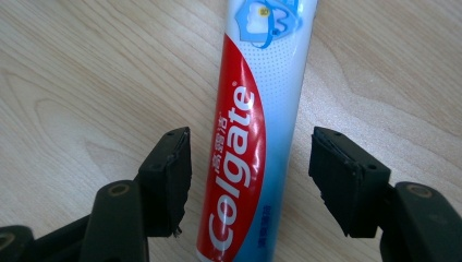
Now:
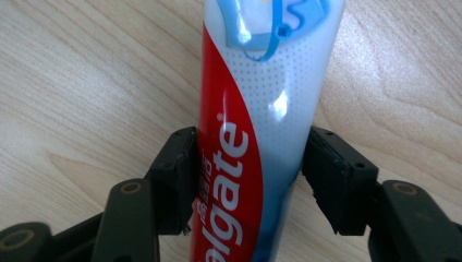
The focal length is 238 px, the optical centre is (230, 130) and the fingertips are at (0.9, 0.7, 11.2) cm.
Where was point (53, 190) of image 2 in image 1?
[79, 176]
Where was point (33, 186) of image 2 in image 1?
[62, 172]
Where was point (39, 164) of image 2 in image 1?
[75, 151]
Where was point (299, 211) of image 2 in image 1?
[298, 196]
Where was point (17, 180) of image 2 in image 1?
[51, 167]
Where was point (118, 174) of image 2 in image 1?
[141, 160]
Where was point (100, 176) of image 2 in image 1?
[125, 162]
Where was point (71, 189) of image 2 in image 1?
[95, 175]
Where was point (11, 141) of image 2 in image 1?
[58, 130]
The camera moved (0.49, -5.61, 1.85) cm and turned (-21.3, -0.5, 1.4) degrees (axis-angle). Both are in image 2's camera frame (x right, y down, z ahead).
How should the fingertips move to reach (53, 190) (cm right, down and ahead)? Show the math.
Match in image 1: (79, 176)
Lens distortion: small
Corrected for the turn = (79, 176) rotated by (21.3, 0.5, -1.4) degrees = (83, 90)
Shift in y = 90 - 190 = -100 px
Pixels from centre = 90 - 130 = -40 px
Depth = (focal length * move down - pixels from centre * move ahead) / shift = (238 * (-5.61) - (-40) * 1.85) / (-100) = (-1335.18 - (-74)) / (-100) = -1261.18 / (-100) = 12.6 cm
Right of the camera = (x - centre x) * depth / focal length = (53 - 230) * 12.6 / 238 = -9.4 cm
Down from the camera = (y - centre y) * depth / focal length = (190 - 130) * 12.6 / 238 = 3.2 cm
From the fingertips = (right, down, depth) - fingertips = (-9.4, 3.2, 12.6) - (0.9, 0.7, 11.2) = (-10.3, 2.5, 1.4) cm
Would closing now pinch that exact spot? no
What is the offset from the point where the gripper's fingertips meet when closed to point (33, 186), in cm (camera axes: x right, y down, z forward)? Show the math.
Match in image 1: (62, 172)
Lens distortion: small
Corrected for the turn = (62, 172) rotated by (21.3, 0.5, -1.4) degrees = (65, 87)
Shift in y = 87 - 186 = -99 px
Pixels from centre = 87 - 130 = -43 px
Depth = (focal length * move down - pixels from centre * move ahead) / shift = (238 * (-5.61) - (-43) * 1.85) / (-99) = (-1335.18 - (-79.55)) / (-99) = -1255.63 / (-99) = 12.7 cm
Right of the camera ≈ -10.7 cm
Down from the camera ≈ 3.0 cm
From the fingertips = (right, down, depth) - fingertips = (-10.7, 3.0, 12.7) - (0.9, 0.7, 11.2) = (-11.6, 2.3, 1.5) cm
Would closing now pinch that exact spot? no
